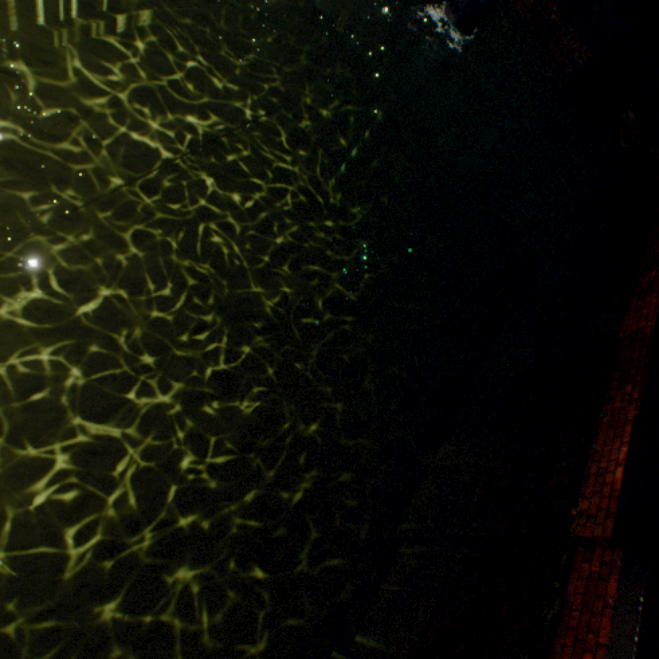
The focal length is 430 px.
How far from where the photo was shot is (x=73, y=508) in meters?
5.72

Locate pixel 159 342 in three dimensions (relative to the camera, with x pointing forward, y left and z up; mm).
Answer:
(7279, 2909, -260)

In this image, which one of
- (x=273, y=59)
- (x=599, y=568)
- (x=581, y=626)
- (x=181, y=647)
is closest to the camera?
(x=581, y=626)

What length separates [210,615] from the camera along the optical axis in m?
5.66

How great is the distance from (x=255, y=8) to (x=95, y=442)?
10878 mm

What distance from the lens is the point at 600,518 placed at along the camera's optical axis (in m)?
4.21

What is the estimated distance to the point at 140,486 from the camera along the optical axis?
6.23m

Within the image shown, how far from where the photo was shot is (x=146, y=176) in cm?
828

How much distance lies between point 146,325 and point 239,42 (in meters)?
7.72

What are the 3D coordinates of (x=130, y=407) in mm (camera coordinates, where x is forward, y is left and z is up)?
(6650, 3136, -1249)

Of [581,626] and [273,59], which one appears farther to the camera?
[273,59]

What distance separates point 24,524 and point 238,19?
1166 centimetres

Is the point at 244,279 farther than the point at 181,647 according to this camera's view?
Yes

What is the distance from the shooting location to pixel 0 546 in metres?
5.10

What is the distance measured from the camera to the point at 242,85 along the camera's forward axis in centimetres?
1025

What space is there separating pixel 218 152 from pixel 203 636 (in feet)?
28.8

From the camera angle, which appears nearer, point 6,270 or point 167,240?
point 6,270

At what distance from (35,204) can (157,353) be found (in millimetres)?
2947

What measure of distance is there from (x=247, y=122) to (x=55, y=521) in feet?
28.2

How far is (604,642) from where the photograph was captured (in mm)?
3448

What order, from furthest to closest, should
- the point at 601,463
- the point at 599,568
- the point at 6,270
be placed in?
the point at 6,270, the point at 601,463, the point at 599,568

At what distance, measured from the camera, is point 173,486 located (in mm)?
6389

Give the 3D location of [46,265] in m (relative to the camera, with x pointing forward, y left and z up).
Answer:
(6.78, 4.43, 0.97)
